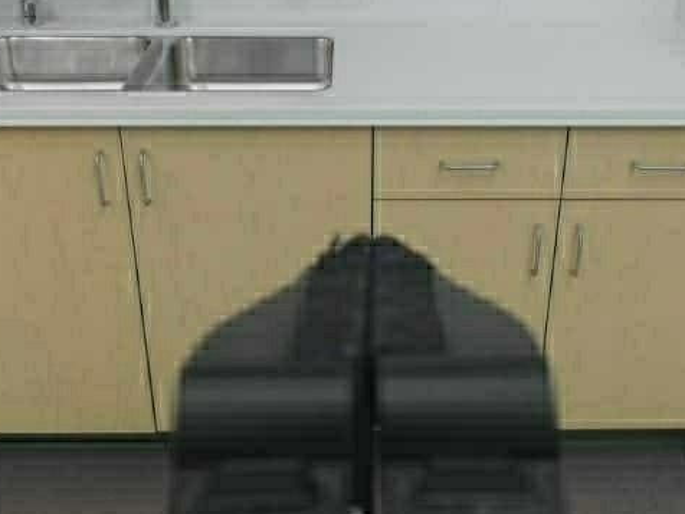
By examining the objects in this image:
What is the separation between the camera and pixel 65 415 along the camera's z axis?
6.030ft

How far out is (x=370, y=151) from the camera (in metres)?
1.532

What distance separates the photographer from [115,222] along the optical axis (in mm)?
1625

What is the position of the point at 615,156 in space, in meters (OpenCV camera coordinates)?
(0.456, -0.168, 1.521)

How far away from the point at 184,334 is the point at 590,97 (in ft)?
2.751

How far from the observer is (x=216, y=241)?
1634 mm

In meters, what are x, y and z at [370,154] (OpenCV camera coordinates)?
(0.046, -0.169, 1.535)

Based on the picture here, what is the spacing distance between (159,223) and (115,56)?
46.2cm

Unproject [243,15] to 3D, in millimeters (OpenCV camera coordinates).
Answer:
(-207, -508, 1940)

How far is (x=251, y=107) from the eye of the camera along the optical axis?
148.7 centimetres

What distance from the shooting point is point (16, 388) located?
71.34 inches

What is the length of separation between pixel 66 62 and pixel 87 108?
1.513 ft

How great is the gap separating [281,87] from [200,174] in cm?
40.4

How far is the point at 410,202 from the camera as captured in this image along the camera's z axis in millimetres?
1577

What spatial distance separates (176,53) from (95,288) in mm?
504

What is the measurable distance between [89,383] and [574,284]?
0.921 m

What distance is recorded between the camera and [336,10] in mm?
1935

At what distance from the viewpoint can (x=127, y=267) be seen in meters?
1.670
